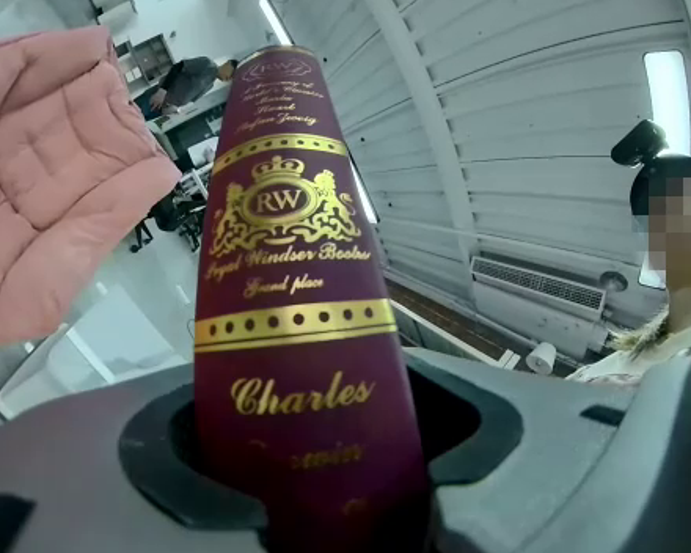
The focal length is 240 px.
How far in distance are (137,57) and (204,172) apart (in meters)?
2.393

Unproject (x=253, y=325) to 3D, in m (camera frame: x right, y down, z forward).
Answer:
(-0.026, 0.015, 0.064)

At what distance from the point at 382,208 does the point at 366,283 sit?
373.2cm

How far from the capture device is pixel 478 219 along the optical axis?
228.5 centimetres

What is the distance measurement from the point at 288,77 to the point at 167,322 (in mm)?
2227

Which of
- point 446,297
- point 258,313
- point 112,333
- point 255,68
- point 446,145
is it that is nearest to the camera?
point 258,313

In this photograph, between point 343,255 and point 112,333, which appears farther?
point 112,333

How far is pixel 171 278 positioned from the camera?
2.197 metres

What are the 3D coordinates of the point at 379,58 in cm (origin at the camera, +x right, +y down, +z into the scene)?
(40.3, -219.0, 180.5)

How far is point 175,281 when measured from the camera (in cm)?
223.0

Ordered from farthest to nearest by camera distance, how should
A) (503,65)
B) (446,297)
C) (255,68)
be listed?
1. (446,297)
2. (503,65)
3. (255,68)

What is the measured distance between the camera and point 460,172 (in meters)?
2.020

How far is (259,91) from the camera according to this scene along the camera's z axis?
0.276 feet

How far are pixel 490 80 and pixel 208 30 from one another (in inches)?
178.98

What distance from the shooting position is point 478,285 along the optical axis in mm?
2407

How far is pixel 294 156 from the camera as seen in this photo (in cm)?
7.8

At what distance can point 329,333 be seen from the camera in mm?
67

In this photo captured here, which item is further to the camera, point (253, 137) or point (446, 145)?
point (446, 145)

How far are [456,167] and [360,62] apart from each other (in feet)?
5.294

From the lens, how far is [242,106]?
3.31 inches

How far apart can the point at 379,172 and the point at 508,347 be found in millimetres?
2678

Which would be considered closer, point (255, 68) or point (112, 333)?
point (255, 68)

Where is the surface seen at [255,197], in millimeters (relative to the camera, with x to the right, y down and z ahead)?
(-30, -26, 73)
